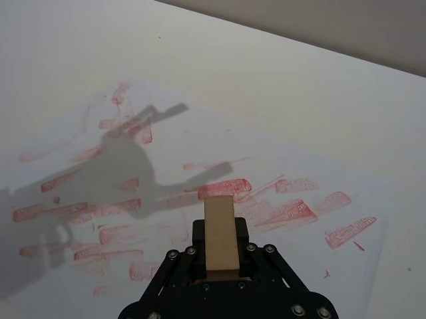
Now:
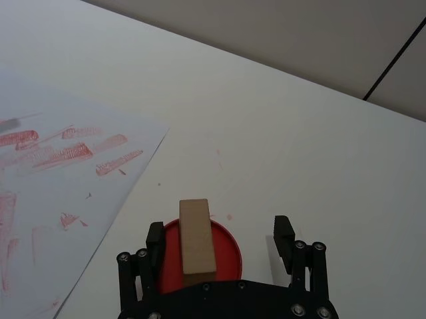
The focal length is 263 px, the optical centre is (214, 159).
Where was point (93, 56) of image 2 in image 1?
[286, 92]
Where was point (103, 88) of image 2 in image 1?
[306, 131]
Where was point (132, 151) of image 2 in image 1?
[362, 217]
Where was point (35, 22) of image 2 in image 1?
[222, 56]
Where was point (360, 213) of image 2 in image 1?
out of view
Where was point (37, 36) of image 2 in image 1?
[226, 71]
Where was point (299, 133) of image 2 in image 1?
out of view
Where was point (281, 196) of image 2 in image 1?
out of view
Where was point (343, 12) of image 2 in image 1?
out of view
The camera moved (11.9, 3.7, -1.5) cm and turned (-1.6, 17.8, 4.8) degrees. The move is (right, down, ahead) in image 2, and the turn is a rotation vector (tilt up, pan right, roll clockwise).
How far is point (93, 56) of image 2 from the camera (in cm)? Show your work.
In image 1: (286, 92)
Lens distortion: small
Corrected for the turn = (286, 92) rotated by (1.6, -17.8, -4.8) degrees = (197, 84)
Parallax in x = 197 - 93 = 104 px
Pixels from centre = 197 - 214 = -17 px
Depth = (focal length * move right - pixels from centre * move ahead) / parallax = (263 * 11.9 - (-17) * (-1.5)) / 104 = (3129.7 - 25.5) / 104 = 3104.2 / 104 = 29.8 cm
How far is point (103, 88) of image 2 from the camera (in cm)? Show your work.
In image 1: (306, 131)
Lens distortion: small
Corrected for the turn = (306, 131) rotated by (1.6, -17.8, -4.8) degrees = (218, 121)
Parallax in x = 218 - 103 = 115 px
Pixels from centre = 218 - 214 = 4 px
Depth = (focal length * move right - pixels from centre * move ahead) / parallax = (263 * 11.9 - 4 * (-1.5)) / 115 = (3129.7 - (-6)) / 115 = 3135.7 / 115 = 27.3 cm
